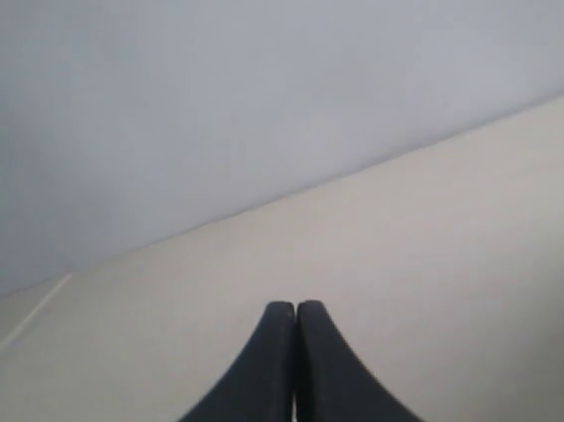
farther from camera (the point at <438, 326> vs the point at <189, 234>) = point at <189, 234>
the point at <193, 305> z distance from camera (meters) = 0.679
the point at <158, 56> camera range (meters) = 0.727
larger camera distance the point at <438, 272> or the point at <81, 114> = point at <81, 114>
